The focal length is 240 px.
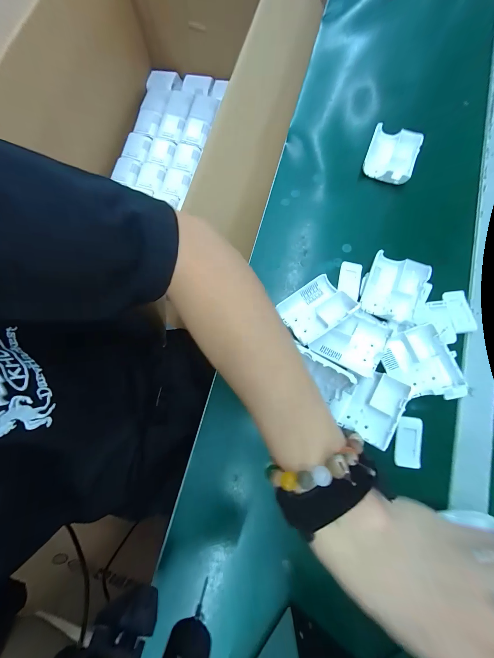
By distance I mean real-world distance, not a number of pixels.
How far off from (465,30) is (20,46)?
105.0 centimetres

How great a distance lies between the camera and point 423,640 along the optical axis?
0.142m

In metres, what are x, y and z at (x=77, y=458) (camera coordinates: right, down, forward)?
(-0.184, 0.141, 0.263)

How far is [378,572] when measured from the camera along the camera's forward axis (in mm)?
141

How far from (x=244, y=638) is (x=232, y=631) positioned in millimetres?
15

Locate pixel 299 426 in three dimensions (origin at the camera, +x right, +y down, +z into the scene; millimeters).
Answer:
(33, 63, 155)

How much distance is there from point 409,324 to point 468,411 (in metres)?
0.126

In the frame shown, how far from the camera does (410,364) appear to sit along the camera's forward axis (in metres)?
0.298

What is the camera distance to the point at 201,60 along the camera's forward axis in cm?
66.2

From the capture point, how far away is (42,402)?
0.176 metres

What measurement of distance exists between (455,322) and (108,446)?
18.14 inches

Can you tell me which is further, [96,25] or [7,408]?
[96,25]

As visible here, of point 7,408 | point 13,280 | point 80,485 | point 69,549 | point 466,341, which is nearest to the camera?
point 13,280

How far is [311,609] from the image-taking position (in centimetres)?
24.7

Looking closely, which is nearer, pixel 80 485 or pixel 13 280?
pixel 13 280

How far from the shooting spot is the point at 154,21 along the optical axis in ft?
1.968

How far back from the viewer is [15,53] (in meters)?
0.599

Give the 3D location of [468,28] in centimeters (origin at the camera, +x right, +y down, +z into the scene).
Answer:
(49.4, -67.0, 53.7)

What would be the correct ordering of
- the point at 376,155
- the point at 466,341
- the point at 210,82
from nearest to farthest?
1. the point at 466,341
2. the point at 376,155
3. the point at 210,82

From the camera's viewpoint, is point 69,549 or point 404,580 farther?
point 69,549

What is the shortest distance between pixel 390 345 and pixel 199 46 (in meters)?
0.887

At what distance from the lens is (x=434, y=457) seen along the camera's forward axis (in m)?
0.280

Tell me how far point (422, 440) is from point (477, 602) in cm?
16.3
